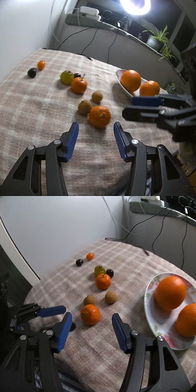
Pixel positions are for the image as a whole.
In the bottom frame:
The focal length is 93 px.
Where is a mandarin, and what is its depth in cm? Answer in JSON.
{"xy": [90, 314], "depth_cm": 16.1}
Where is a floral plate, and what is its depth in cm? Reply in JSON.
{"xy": [150, 292], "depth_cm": 16.0}
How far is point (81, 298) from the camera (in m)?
0.221
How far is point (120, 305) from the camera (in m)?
0.190
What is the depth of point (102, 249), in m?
0.341
